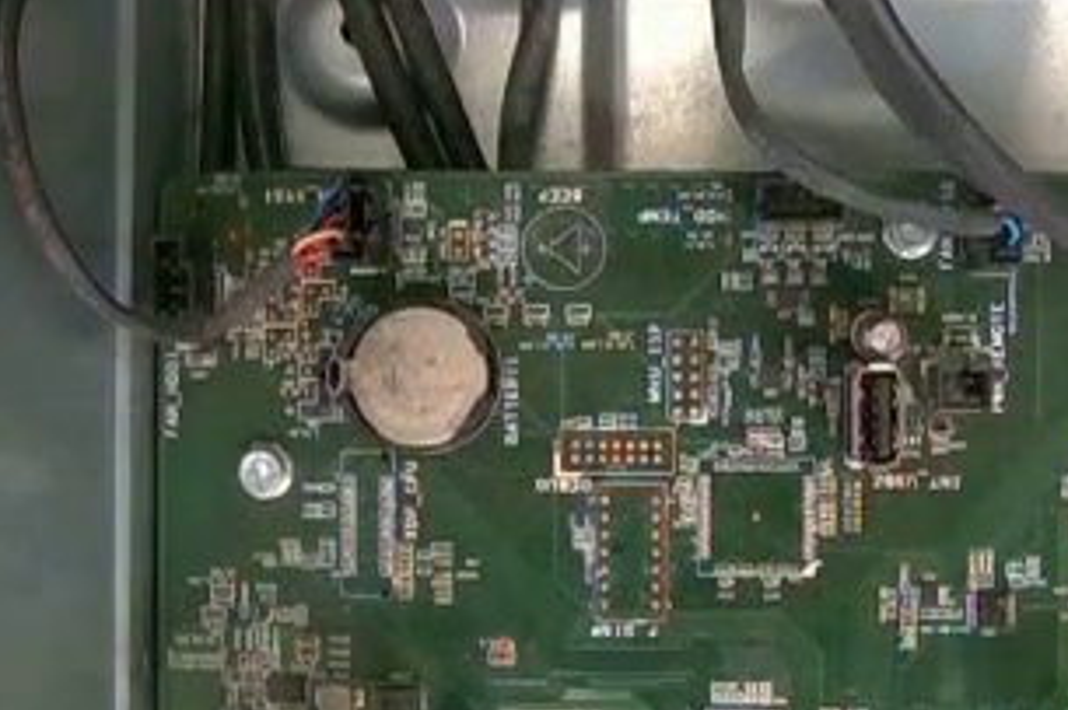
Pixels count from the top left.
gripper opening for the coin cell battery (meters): 0.02
